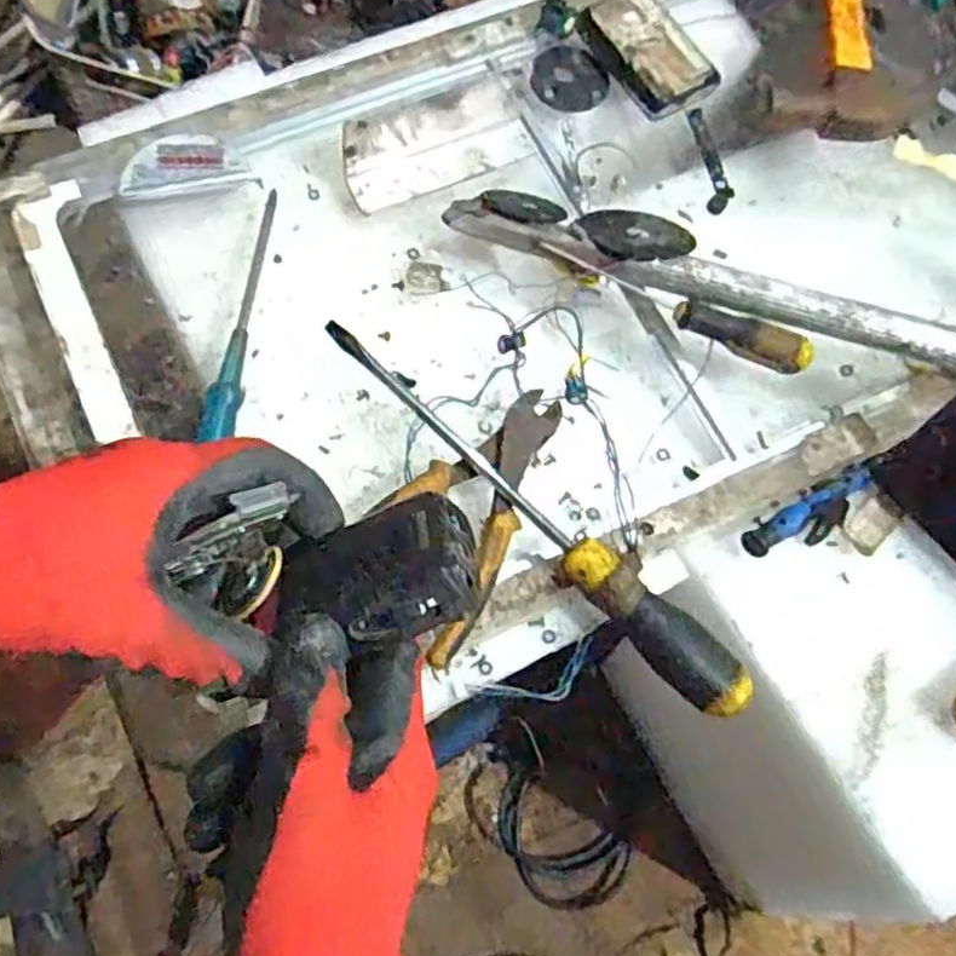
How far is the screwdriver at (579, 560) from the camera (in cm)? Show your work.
Edge pixels: (331, 321), (731, 717)
Actual size across the view ~ 32.2 cm
Size in the image = sqrt((731 - 331)**2 + (717 - 321)**2) = 563 px
Focal length ~ 800 px
Depth = focal length * actual size / size in the image = 800 * 32.2 / 563 = 45.8 cm
